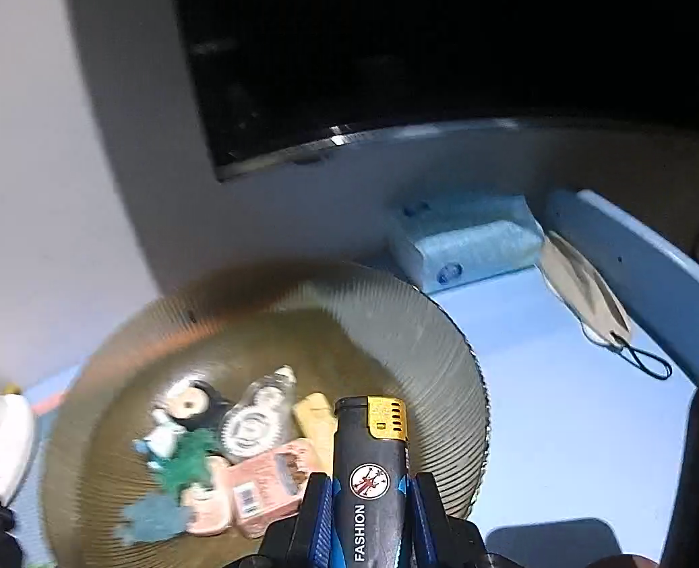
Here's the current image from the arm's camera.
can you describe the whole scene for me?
a large see-through ribbed bowl sits on a pale blue surface with a bunch of little trinkets and a small pink box inside, and a gripper holds a dark lighter with a yellow top in front of it. behind the bowl there's a light blue packet and a beige item with a dark cord loop. a dark screen is at the top against a pale wall.
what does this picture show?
a gripper is holding a black and yellow lighter over a big ribbed glass bowl with a pile of small colorful items in it.
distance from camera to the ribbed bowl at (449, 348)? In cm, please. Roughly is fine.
24
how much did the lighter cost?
can't tell from the photo
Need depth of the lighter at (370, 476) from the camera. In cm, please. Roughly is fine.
11
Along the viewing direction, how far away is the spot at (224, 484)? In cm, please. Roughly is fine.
23
